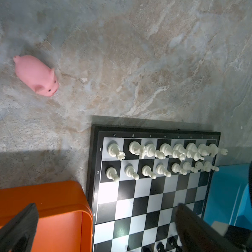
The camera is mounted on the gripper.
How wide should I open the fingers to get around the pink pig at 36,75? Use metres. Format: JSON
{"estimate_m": 0.028}
